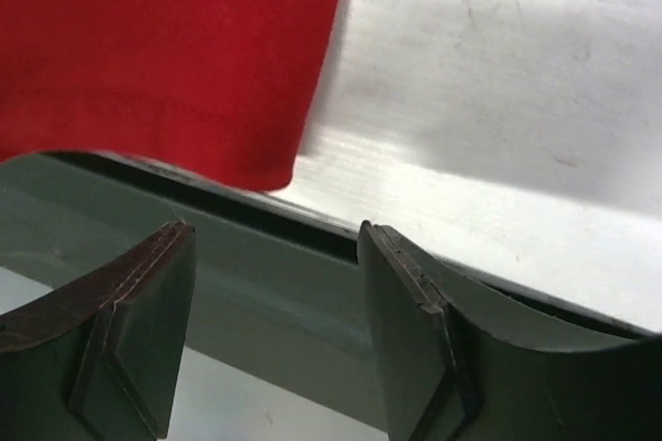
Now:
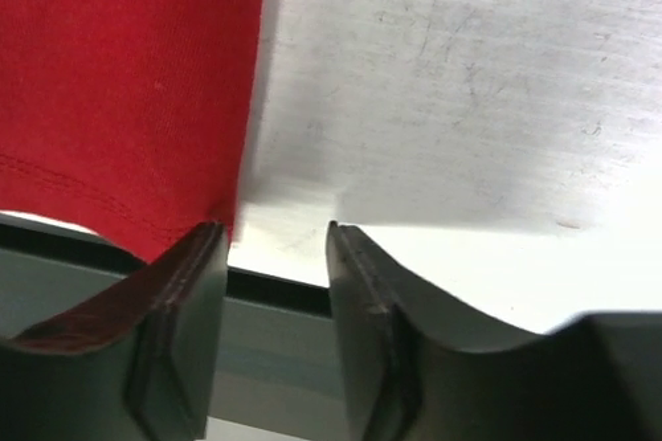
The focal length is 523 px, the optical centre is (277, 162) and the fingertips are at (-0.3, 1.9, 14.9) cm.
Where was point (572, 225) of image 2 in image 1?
[570, 163]
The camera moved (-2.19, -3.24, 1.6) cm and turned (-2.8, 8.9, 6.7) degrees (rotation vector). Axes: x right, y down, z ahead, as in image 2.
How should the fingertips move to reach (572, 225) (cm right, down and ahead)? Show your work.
Same point in image 1: (570, 163)
Lens distortion: small
Corrected for the turn = (570, 163) rotated by (2.8, -8.9, -6.7) degrees = (469, 111)
Shift in y = 111 − 225 = -114 px
Pixels from centre = 111 − 162 = -51 px
Depth = (focal length × move down − pixels from centre × move ahead) / shift = (523 × (-3.24) − (-51) × 1.6) / (-114) = (-1694.52 − (-81.6)) / (-114) = -1612.92 / (-114) = 14.1 cm
Right of the camera = (x − centre x) × depth / focal length = (572 − 277) × 14.1 / 523 = 8.0 cm
Down from the camera = (y − centre y) × depth / focal length = (225 − 162) × 14.1 / 523 = 1.7 cm
From the fingertips = (right, down, depth) − fingertips = (8.0, 1.7, 14.1) − (-0.3, 1.9, 14.9) = (8.3, -0.2, -0.8) cm
Between the fingers? no
